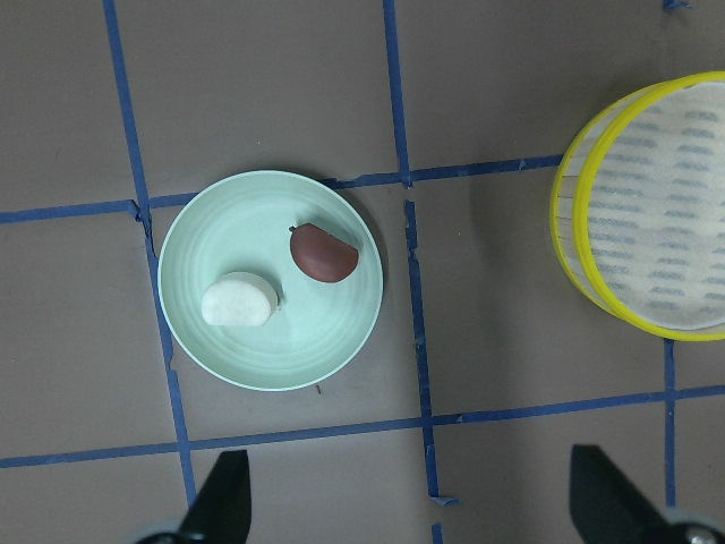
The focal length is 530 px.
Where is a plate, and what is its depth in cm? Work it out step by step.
Pixel: (232, 229)
Endpoints: (159, 281), (382, 281)
Size in the image = 382 - 159 = 223 px
True size ≈ 20.0 cm
Depth = focal length · true size / size in the image = 530 · 20.0 / 223 = 47.5 cm
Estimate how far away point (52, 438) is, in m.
0.519
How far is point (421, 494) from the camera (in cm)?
53.5
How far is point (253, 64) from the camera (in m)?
0.465
